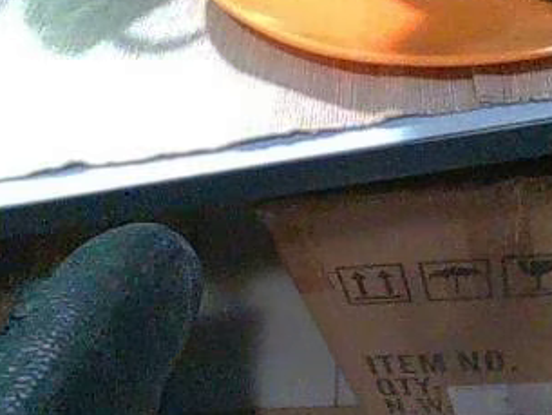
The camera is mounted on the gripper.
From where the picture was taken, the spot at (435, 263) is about 494 mm away.
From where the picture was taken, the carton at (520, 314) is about 535 mm away.
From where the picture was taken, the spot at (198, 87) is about 286 mm away.
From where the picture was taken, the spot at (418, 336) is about 587 mm away.
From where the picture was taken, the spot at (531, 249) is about 467 mm away.
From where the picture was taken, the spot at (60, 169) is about 283 mm away.
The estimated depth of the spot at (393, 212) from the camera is 455 mm.
